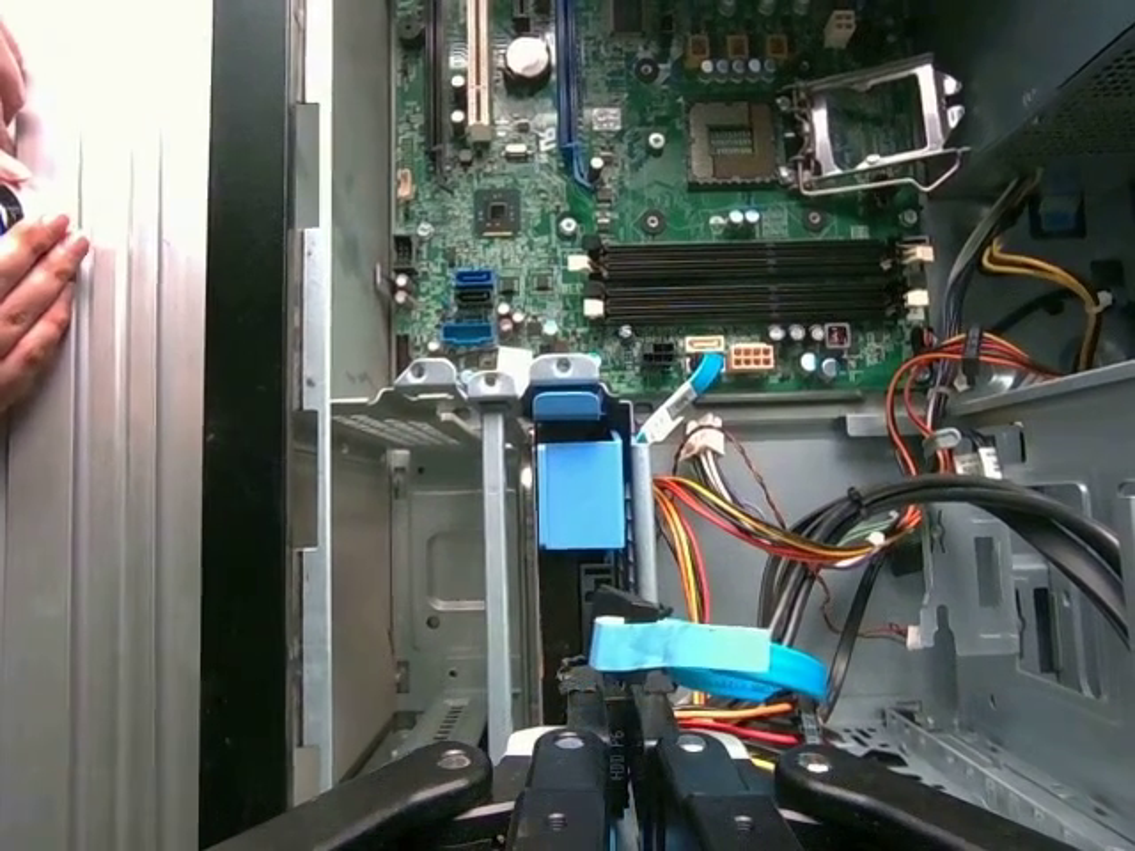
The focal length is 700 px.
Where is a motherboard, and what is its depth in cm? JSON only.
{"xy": [600, 202], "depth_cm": 32.7}
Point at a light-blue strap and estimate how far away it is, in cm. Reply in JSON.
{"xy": [735, 663], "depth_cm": 14.7}
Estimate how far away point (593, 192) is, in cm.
32.8
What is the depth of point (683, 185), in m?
0.328
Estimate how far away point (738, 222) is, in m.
0.322
